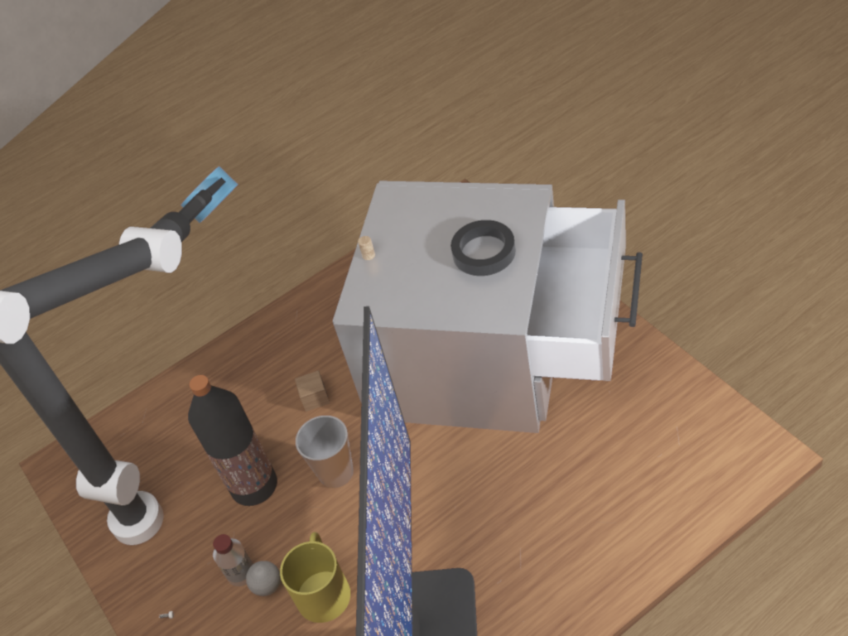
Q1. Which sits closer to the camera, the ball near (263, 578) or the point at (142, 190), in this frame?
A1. ball near (263, 578)

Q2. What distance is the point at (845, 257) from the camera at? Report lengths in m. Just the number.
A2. 3.06

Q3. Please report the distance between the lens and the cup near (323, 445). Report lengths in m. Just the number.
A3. 1.88

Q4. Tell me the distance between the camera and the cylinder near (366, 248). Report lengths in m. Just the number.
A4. 1.81

